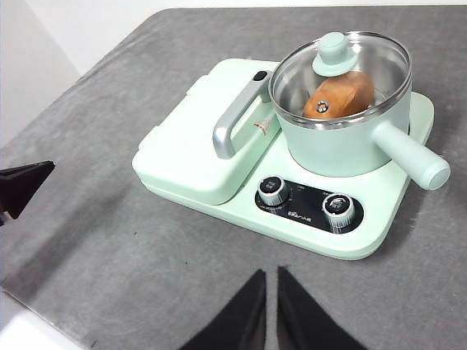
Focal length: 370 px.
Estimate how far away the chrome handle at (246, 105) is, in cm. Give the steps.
True span ≈ 12.9 cm
Endpoints: (216, 152), (270, 71)
Apparent span = √((270 − 216)² + (152 − 71)²) = 97 px
Depth = focal length × true span / apparent span = 370 × 12.9 / 97 = 49.2 cm
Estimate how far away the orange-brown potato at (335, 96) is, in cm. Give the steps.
True span ≈ 7.9 cm
Endpoints: (304, 106), (373, 86)
Apparent span = √((373 − 304)² + (106 − 86)²) = 72 px
Depth = focal length × true span / apparent span = 370 × 7.9 / 72 = 40.6 cm
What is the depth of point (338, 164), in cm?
42.1
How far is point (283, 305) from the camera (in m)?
0.10
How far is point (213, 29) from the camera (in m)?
0.89
